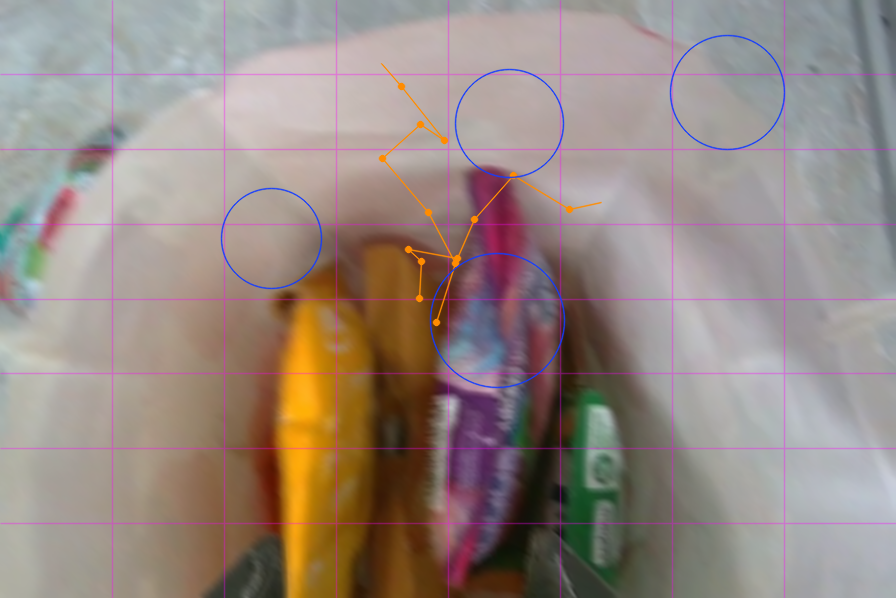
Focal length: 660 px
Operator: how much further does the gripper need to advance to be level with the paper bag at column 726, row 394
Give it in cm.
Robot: Close to 10.2 cm.
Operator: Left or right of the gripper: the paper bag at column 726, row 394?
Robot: I'd say right.
